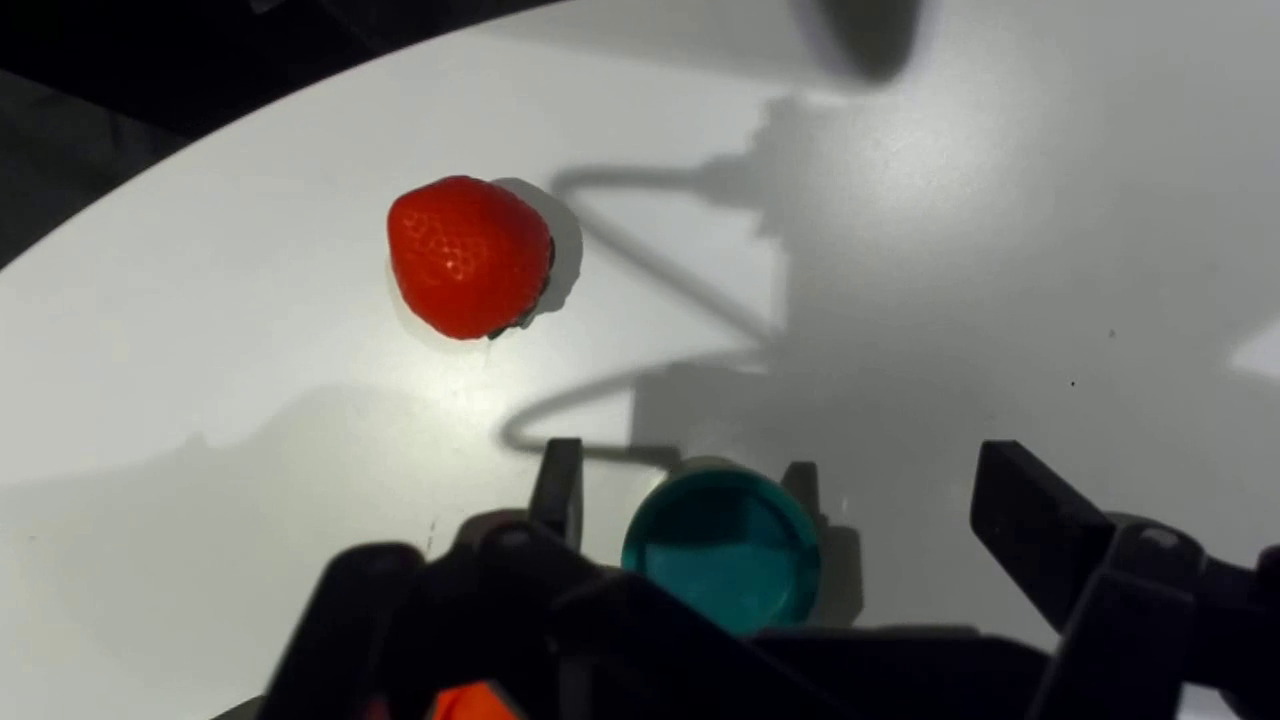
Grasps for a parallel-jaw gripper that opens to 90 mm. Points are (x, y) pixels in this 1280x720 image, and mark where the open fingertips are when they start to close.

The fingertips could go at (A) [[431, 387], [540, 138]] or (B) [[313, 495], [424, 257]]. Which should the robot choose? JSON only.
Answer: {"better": "A", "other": "finger_hits_object"}

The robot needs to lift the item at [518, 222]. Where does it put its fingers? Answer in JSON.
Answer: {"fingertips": [[461, 371], [508, 154]]}

